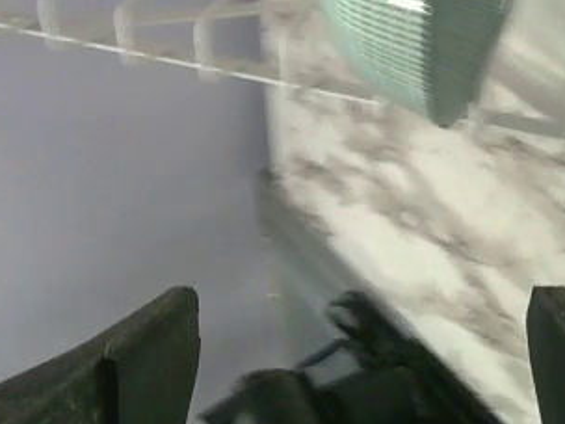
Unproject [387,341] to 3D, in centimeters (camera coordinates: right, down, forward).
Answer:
(7.7, 9.5, 53.5)

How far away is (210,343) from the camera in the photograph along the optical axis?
801 millimetres

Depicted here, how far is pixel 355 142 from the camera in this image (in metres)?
0.512

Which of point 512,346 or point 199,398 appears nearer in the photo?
point 512,346

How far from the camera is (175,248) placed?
732 mm

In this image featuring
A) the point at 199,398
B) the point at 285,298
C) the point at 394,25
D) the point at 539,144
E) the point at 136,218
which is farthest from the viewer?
the point at 199,398

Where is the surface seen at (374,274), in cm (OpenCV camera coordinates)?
(6.9, 4.7, 54.6)

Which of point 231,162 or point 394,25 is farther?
point 231,162

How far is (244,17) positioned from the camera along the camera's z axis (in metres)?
0.629

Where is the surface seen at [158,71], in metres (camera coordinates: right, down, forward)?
(-0.103, -0.120, 0.647)

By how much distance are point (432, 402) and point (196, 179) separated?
1.055 ft

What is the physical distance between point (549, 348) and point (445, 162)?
11.59 inches

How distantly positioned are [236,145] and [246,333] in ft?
0.732

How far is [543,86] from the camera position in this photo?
12.38 inches

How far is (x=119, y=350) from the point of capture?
0.110 meters

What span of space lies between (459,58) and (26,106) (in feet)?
1.598

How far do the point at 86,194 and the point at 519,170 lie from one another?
43.1 cm

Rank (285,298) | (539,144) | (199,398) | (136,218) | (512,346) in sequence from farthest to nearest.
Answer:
(199,398) → (285,298) → (136,218) → (512,346) → (539,144)

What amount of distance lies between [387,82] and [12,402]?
132 millimetres

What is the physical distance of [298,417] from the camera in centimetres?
46.2

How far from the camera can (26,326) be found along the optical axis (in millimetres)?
708

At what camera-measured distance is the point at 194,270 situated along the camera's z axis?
0.750 metres

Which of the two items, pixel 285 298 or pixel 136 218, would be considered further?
pixel 285 298
